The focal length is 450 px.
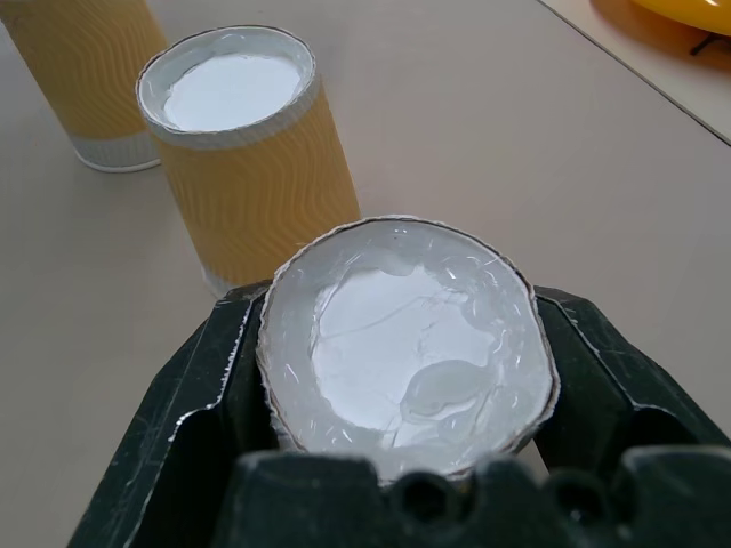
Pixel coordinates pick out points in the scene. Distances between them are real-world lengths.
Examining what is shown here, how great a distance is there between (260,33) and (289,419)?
0.404ft

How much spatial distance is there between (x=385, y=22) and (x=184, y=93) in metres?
0.216

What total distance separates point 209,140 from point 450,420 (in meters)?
0.091

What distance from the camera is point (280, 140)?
12.1cm

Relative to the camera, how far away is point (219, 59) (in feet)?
0.463

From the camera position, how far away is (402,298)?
0.258 ft

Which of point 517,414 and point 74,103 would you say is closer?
point 517,414

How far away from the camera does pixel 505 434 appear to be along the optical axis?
2.48 inches

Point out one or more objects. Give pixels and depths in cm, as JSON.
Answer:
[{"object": "held cup", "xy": [402, 343], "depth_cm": 7.4}]

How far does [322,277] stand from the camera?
79mm

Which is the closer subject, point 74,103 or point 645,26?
point 74,103

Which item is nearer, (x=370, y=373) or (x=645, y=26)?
(x=370, y=373)

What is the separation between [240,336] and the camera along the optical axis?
0.069m

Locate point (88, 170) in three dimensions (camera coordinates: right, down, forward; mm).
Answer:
(-139, -52, 228)

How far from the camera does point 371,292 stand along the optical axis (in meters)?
0.079

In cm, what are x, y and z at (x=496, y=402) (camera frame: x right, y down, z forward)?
(2.0, 1.9, 6.6)

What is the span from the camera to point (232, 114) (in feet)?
0.406

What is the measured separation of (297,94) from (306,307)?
7.2 cm
